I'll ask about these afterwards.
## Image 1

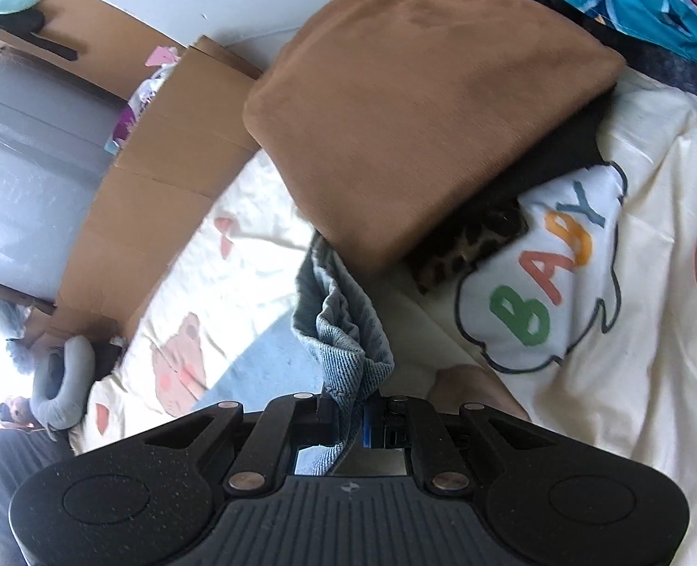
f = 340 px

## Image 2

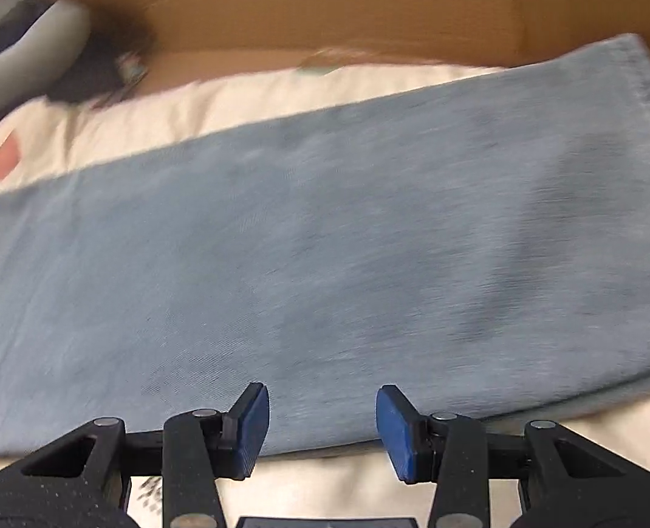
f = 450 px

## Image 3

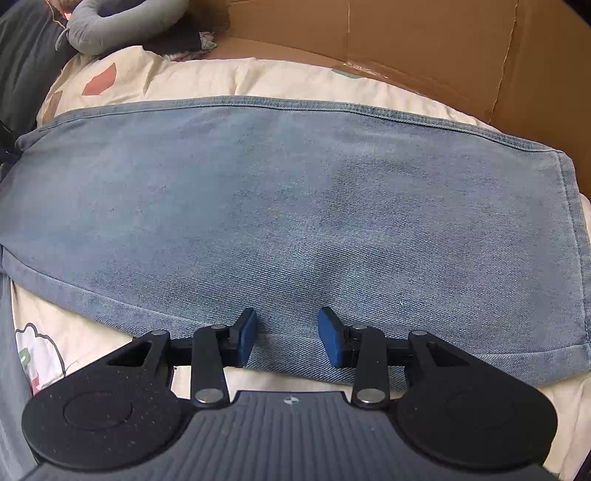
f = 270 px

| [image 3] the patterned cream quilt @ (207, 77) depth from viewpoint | 28.7 centimetres |
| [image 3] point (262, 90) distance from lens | 25.4 centimetres |
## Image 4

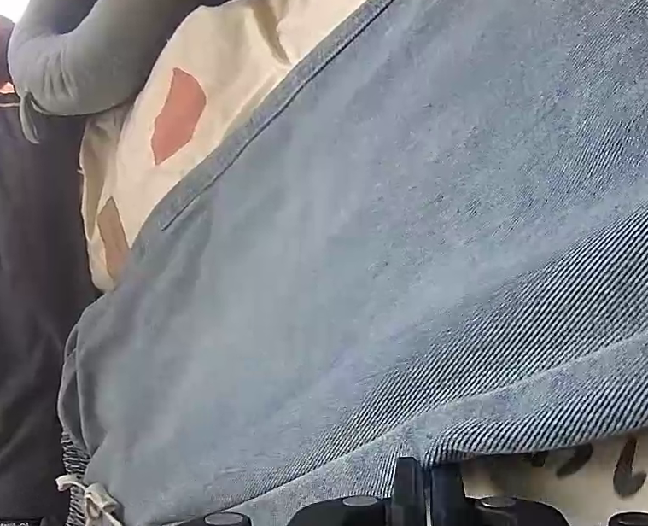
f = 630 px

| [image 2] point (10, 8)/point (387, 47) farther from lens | Point (10, 8) |
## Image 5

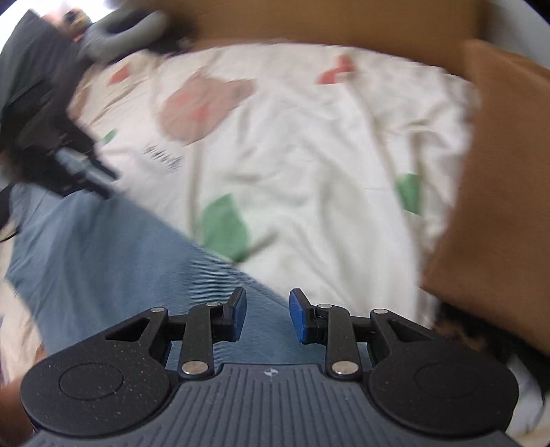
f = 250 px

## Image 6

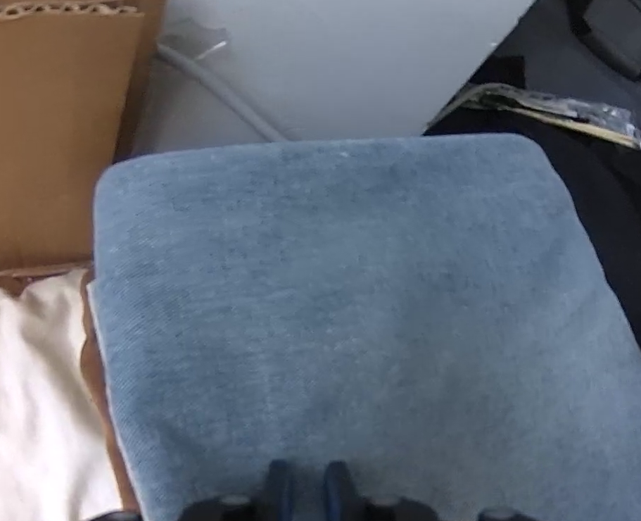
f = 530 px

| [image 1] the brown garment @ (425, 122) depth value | 19.9 centimetres |
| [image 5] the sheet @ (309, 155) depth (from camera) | 25.5 centimetres |
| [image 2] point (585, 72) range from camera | 23.8 centimetres |
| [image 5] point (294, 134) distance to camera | 27.5 centimetres |
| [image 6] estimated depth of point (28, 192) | 22.8 centimetres |
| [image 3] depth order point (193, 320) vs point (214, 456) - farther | Point (193, 320) |
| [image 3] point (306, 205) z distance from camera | 18.0 centimetres |
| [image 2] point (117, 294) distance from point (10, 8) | 58.6 centimetres |
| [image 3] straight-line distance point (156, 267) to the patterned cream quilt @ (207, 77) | 26.0 centimetres |
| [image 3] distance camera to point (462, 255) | 14.9 centimetres |
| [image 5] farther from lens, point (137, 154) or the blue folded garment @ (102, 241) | Point (137, 154) |
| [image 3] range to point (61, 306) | 17.1 centimetres |
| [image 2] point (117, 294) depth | 27.7 centimetres |
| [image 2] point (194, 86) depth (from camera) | 39.9 centimetres |
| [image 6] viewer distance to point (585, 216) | 35.1 centimetres |
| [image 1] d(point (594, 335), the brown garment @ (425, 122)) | 16.9 centimetres |
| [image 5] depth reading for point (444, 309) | 13.9 centimetres |
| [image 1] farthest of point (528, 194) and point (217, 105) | Point (217, 105) |
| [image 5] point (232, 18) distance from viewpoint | 46.0 centimetres |
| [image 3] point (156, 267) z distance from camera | 17.3 centimetres |
